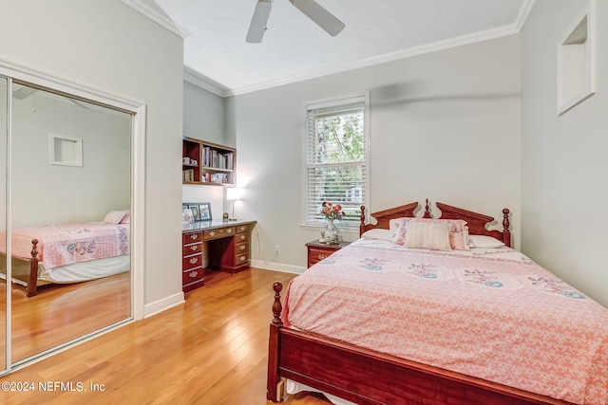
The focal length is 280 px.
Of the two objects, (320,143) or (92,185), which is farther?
(320,143)

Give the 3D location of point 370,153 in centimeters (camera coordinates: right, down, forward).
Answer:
(88, -65, 364)

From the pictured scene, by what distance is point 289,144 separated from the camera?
4191mm

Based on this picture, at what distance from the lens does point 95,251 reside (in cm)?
240

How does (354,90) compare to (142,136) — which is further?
(354,90)

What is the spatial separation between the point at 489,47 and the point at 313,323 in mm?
3470

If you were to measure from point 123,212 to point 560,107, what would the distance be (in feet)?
12.1

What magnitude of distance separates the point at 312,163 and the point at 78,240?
2.83 meters

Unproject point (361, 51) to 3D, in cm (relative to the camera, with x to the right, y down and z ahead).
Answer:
(71, -187, 342)

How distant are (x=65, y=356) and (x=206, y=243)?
2472mm

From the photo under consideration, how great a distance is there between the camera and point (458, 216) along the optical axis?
314 cm

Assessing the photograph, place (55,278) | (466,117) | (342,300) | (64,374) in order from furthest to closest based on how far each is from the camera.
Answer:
(466,117), (55,278), (64,374), (342,300)

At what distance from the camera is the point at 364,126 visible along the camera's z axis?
3705mm

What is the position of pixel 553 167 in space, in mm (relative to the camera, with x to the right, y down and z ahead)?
(1980, -279, 2191)

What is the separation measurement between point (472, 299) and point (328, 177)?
283cm

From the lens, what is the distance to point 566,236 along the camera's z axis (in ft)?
6.52

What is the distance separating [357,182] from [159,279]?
264cm

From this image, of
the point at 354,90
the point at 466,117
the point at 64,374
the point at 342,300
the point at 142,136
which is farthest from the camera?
the point at 354,90

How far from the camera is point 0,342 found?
1.82 meters

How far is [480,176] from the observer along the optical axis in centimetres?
310

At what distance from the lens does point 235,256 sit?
4148mm

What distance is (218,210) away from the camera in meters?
4.64

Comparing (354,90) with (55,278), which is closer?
(55,278)
